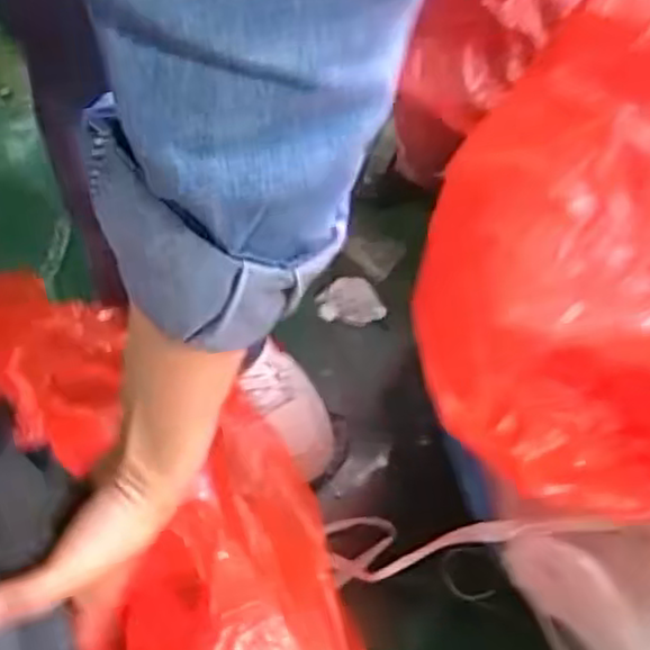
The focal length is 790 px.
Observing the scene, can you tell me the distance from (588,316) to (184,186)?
17.0 centimetres

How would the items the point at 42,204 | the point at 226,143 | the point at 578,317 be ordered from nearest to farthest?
the point at 226,143, the point at 578,317, the point at 42,204

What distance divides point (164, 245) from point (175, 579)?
30.7 centimetres

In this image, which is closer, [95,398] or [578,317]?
[578,317]

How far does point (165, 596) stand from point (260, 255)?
313 mm

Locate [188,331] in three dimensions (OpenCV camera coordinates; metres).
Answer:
(-0.055, 0.002, 0.312)

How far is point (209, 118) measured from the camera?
0.26m

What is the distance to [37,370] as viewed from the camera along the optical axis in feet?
1.86

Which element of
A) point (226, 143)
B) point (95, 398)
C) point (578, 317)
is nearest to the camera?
point (226, 143)

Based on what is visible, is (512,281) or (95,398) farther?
(95,398)

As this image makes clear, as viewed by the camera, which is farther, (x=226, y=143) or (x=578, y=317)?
(x=578, y=317)

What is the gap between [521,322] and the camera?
341 millimetres

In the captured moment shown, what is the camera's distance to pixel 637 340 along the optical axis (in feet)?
1.12

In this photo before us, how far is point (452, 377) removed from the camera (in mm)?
378

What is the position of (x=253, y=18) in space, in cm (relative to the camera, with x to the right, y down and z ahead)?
(-2.3, -9.0, 25.0)

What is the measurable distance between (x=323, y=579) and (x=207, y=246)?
230mm

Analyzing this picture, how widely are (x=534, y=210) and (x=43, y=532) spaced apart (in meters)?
0.26

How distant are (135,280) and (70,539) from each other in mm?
126

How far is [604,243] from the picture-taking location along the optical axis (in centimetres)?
35.4

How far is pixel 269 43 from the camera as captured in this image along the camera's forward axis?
25.3 cm

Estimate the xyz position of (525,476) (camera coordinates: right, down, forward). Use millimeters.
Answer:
(96, 75, 398)

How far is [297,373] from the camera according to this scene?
0.70 m

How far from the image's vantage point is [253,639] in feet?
1.23
